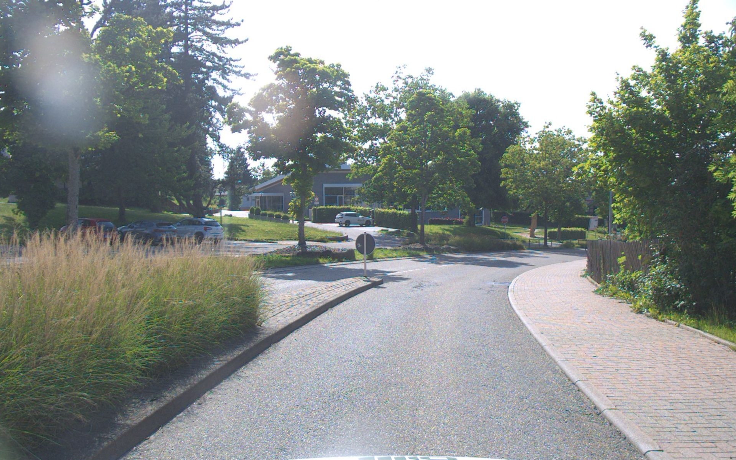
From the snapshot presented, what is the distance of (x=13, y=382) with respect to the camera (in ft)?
10.7

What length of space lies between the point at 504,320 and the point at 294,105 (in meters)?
18.4

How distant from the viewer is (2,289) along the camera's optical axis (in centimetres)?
359

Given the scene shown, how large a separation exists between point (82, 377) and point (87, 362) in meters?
0.21

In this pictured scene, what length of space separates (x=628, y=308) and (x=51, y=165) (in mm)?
30504

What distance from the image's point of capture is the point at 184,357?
5.89 metres

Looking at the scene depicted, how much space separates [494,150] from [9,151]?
173ft

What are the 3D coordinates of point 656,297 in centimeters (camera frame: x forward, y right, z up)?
(1088, 507, -113)

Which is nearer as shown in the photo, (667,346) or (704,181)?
(667,346)

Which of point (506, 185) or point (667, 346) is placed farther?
point (506, 185)

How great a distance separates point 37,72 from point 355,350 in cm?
1025

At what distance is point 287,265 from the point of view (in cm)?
2388

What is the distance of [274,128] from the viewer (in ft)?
92.4

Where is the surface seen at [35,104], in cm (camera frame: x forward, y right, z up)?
(1336, -712, 257)

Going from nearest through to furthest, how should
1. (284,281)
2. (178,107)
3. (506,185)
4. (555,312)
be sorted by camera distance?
(555,312) < (284,281) < (178,107) < (506,185)

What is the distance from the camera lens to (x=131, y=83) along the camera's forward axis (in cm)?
1543

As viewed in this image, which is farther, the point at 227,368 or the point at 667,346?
the point at 667,346

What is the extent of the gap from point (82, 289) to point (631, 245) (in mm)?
11381

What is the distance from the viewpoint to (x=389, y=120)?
213ft

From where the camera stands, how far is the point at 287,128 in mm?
27723

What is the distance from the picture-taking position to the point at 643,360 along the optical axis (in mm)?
7249

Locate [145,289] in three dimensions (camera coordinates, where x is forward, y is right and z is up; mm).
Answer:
(5706, -2038, -514)

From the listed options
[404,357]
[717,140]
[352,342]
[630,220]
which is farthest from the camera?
[630,220]
